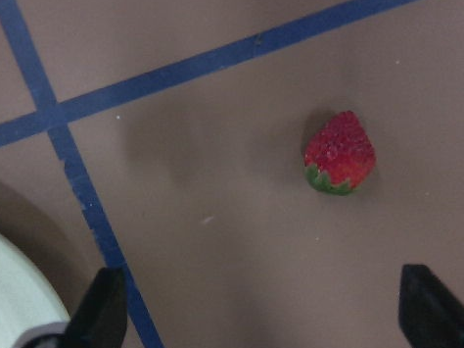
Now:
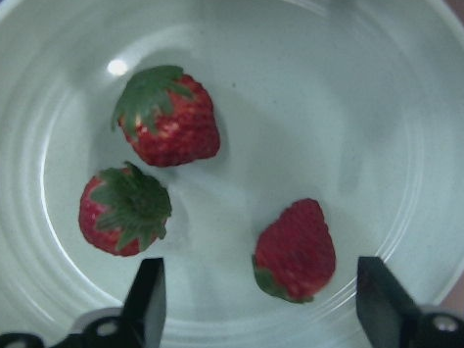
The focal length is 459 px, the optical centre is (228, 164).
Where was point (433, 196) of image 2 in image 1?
hidden
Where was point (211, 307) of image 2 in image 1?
out of view
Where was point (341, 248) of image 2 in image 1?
out of view
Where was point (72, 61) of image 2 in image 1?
out of view
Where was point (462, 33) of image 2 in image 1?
out of view
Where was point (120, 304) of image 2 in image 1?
out of view
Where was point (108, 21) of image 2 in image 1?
out of view
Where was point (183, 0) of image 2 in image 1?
out of view
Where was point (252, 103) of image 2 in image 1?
out of view
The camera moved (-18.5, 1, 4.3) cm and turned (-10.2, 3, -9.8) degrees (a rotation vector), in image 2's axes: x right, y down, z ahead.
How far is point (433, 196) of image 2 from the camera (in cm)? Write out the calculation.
Same point in image 1: hidden, so can't triangulate
Depth ≈ 18.0 cm
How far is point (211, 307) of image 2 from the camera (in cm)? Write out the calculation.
Same point in image 1: out of view, so can't triangulate
Depth ≈ 20.1 cm
